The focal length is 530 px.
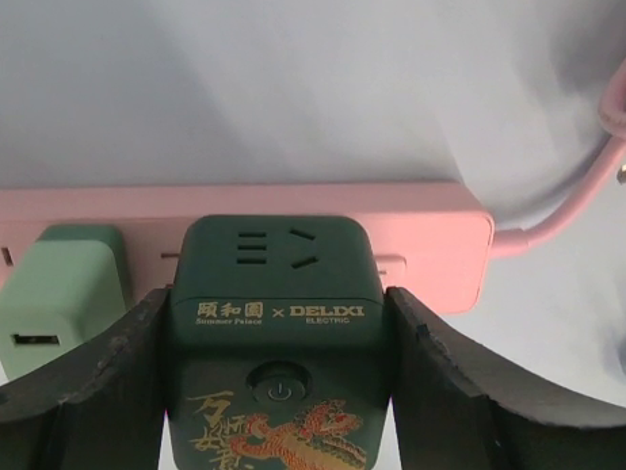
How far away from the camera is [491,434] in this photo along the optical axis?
0.225 feet

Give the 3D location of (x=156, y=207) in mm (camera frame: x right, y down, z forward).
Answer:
(-56, -10, 185)

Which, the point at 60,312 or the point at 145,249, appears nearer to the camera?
the point at 60,312

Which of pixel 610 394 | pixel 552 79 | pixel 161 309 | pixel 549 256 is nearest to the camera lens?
pixel 161 309

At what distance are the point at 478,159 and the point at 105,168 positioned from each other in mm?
138

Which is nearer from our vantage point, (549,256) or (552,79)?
(552,79)

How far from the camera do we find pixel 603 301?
23.9 centimetres

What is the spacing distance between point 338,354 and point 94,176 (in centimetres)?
12.5

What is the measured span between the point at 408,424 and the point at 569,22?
0.460 feet

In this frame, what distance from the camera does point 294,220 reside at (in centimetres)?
14.4

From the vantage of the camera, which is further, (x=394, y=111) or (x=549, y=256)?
(x=549, y=256)

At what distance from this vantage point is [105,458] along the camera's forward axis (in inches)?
3.17

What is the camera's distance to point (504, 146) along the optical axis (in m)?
0.197

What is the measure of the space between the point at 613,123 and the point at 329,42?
0.301 ft

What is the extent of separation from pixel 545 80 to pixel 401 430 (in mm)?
131

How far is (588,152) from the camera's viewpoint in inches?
7.86

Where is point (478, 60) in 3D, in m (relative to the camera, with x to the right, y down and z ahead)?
(0.056, -0.059, 0.180)

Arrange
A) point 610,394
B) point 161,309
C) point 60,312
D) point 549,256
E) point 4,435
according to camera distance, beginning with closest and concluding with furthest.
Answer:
point 4,435 → point 161,309 → point 60,312 → point 549,256 → point 610,394

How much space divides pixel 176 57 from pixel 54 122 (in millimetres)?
50

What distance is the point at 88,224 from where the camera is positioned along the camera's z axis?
0.179 m

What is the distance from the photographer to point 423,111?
0.617 ft

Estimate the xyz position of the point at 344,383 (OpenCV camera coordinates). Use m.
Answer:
(0.007, 0.034, 0.122)

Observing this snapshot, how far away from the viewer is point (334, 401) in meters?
0.124
